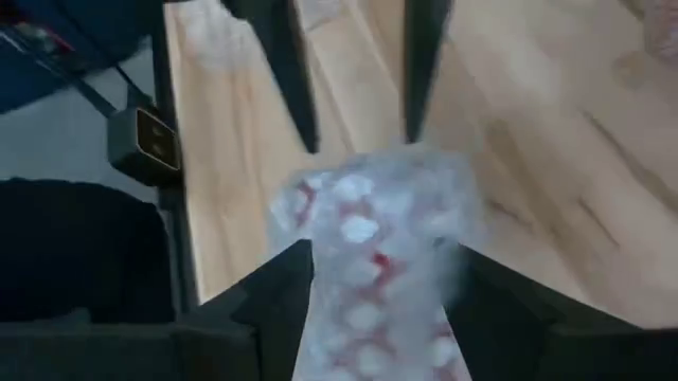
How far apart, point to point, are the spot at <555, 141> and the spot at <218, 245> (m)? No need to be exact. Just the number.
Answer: 0.25
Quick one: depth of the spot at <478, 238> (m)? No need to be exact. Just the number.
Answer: 0.22
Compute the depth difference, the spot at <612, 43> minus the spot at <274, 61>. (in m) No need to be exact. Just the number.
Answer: 0.11
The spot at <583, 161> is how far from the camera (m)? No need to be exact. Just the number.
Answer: 0.22
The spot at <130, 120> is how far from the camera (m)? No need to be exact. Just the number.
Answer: 0.26
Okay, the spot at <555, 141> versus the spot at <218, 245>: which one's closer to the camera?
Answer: spot at <555, 141>
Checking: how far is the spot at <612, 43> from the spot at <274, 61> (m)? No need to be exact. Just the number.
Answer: 0.25
